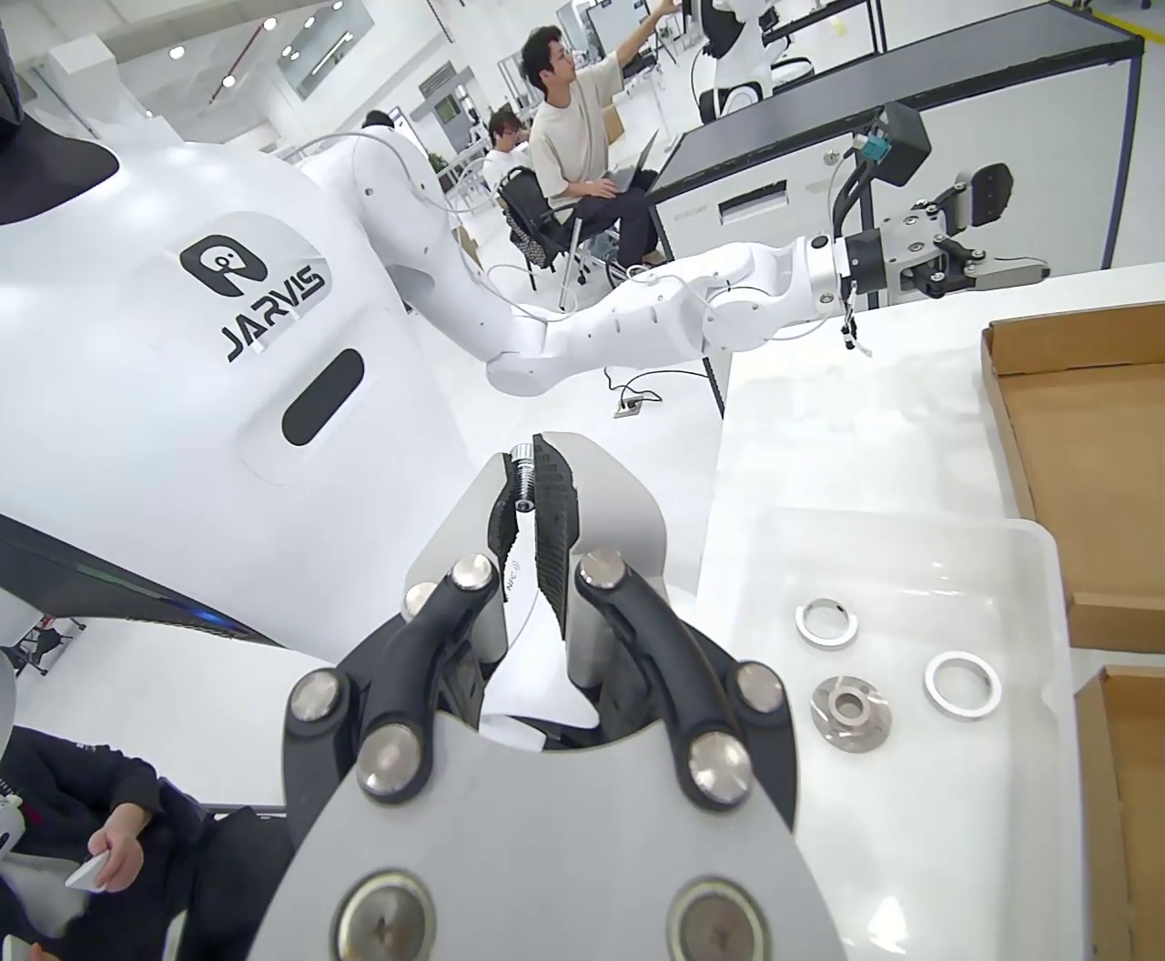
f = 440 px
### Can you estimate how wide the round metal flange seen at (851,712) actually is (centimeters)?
5.6

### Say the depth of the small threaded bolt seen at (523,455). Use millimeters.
130

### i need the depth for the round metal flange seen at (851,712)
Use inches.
12.7

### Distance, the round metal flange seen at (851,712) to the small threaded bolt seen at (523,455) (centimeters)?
36.2

